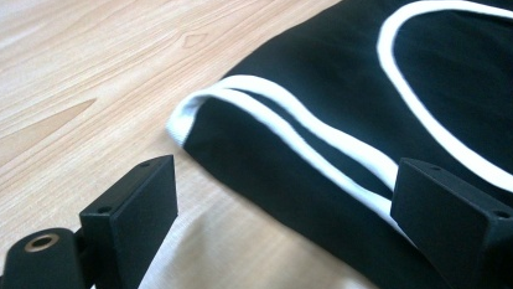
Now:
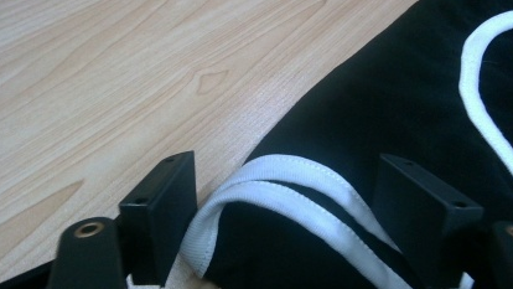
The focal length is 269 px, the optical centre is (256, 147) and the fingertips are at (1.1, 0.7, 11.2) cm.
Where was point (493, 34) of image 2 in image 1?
[408, 15]
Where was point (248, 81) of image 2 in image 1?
[223, 40]
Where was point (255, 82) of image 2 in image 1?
[228, 41]
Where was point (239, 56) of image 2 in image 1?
[217, 24]
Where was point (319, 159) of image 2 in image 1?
[272, 78]
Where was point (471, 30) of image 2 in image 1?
[392, 11]
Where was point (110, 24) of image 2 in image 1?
out of view
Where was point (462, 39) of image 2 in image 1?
[384, 16]
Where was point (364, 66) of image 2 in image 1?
[310, 30]
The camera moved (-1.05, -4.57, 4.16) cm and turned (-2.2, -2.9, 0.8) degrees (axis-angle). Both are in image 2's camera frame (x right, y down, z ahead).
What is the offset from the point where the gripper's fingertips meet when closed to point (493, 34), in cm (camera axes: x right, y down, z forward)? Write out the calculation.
Same point in image 1: (408, 15)
Lens distortion: small
Corrected for the turn = (408, 15) rotated by (2.2, 2.9, -0.8) degrees = (428, -5)
Shift in x = 428 - 493 = -65 px
Pixels from centre = 428 - 256 = 172 px
Depth = (focal length * move right - pixels from centre * move ahead) / shift = (269 * (-1.05) - 172 * 4.16) / (-65) = (-282.45 - 715.52) / (-65) = -997.97 / (-65) = 15.4 cm
Right of the camera = (x - centre x) * depth / focal length = (493 - 256) * 15.4 / 269 = 13.6 cm
Down from the camera = (y - centre y) * depth / focal length = (34 - 147) * 15.4 / 269 = -6.5 cm
Offset = (right, down, depth) - fingertips = (13.6, -6.5, 15.4) - (1.1, 0.7, 11.2) = (12.5, -7.2, 4.2) cm
If I closed now, would that point be between the fingertips? no
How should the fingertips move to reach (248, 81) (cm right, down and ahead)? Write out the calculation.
Same point in image 1: (223, 40)
Lens distortion: small
Corrected for the turn = (223, 40) rotated by (2.2, 2.9, -0.8) degrees = (235, 29)
Shift in y = 29 - 81 = -52 px
Pixels from centre = 29 - 147 = -118 px
Depth = (focal length * move down - pixels from centre * move ahead) / shift = (269 * (-4.57) - (-118) * 4.16) / (-52) = (-1229.33 - (-490.88)) / (-52) = -738.45 / (-52) = 14.2 cm
Right of the camera = (x - centre x) * depth / focal length = (248 - 256) * 14.2 / 269 = -0.4 cm
Down from the camera = (y - centre y) * depth / focal length = (81 - 147) * 14.2 / 269 = -3.5 cm
Offset = (right, down, depth) - fingertips = (-0.4, -3.5, 14.2) - (1.1, 0.7, 11.2) = (-1.5, -4.2, 3.0) cm
If I closed now, would that point be between the fingertips? no
